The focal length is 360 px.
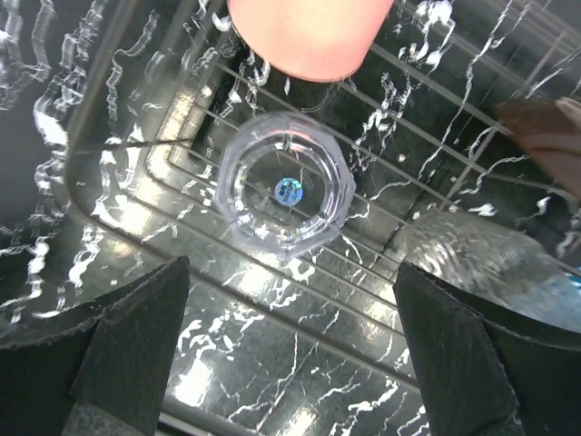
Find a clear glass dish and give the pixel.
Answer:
[234, 180]

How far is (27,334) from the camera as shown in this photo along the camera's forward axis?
74 mm

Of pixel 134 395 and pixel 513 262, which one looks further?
pixel 513 262

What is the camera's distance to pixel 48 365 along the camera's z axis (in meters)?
0.064

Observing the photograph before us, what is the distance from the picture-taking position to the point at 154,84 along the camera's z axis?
0.259 meters

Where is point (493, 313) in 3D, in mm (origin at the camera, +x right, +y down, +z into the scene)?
(49, 23, 87)

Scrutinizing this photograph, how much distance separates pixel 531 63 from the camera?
10.14 inches

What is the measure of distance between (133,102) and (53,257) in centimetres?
14.7

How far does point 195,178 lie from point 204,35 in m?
0.103

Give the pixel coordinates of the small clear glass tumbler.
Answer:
[284, 184]

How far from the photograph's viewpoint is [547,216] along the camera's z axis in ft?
0.946

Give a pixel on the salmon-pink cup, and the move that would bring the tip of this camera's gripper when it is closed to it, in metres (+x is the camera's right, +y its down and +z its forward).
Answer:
[308, 33], offset (0.009, -0.113, 0.025)

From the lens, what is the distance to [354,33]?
0.179 metres

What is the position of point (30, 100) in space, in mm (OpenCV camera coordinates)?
(-195, -90, 260)

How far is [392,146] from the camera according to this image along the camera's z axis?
273 mm

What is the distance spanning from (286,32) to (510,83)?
0.185 metres

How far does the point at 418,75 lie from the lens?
25.9 cm

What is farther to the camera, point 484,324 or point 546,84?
point 546,84

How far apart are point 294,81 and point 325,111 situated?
1.23 inches

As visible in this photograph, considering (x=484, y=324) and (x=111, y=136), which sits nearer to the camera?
(x=484, y=324)
